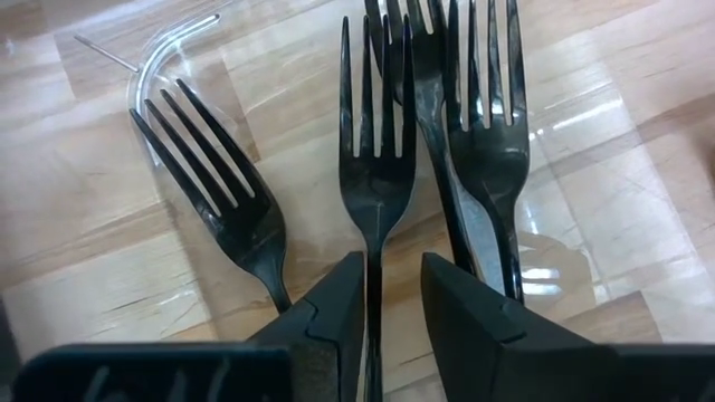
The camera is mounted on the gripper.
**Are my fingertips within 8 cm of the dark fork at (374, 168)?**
yes

